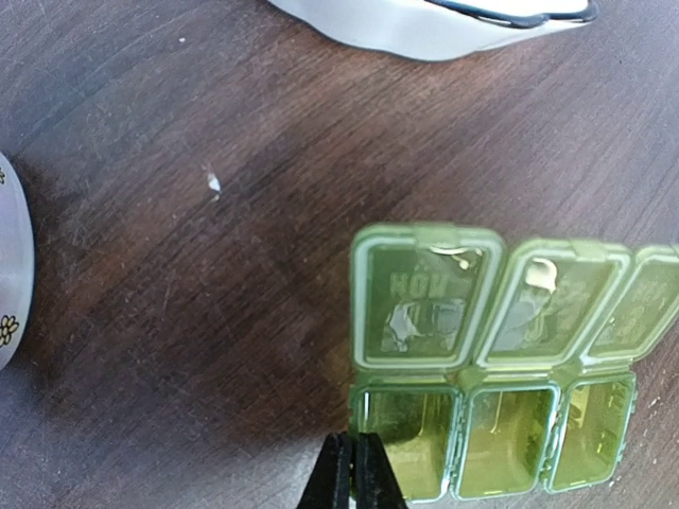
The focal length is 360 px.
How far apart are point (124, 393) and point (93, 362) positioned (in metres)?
0.01

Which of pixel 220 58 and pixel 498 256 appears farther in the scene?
pixel 220 58

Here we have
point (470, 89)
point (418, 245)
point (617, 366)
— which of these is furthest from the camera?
point (470, 89)

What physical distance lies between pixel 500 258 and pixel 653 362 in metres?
0.15

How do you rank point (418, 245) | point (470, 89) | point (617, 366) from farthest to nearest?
point (470, 89), point (617, 366), point (418, 245)

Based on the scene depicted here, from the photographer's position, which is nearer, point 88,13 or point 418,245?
point 418,245

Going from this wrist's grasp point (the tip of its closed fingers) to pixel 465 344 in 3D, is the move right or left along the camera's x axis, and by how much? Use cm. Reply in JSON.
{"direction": "right", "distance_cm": 2.6}

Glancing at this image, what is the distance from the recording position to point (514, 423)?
0.10 meters

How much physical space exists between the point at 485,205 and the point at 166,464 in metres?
0.14

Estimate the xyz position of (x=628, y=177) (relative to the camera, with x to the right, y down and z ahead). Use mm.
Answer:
(127, -39, 124)

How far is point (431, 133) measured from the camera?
0.355 ft

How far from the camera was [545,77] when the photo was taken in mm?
116

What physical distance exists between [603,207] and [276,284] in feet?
0.43

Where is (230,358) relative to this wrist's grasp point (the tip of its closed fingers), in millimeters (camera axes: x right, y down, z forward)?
(-36, -25, 7)

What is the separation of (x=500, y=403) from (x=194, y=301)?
0.317ft

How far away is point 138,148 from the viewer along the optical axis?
0.307 feet

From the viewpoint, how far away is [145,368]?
0.314 ft

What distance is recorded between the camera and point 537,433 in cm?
8.8

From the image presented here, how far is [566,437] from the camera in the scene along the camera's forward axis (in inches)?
3.53

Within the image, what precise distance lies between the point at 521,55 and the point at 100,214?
0.532 feet

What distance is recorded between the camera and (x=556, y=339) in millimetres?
77

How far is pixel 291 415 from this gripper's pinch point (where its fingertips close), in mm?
22

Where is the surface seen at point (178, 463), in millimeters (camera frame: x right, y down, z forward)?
(-57, 66, 97)

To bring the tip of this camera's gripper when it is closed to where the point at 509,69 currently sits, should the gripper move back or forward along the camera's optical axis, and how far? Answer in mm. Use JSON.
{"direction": "forward", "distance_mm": 20}

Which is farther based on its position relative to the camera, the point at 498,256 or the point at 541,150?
the point at 541,150

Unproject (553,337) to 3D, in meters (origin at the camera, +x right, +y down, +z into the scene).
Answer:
(0.050, 0.018, 0.077)

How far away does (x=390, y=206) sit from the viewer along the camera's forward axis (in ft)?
0.35
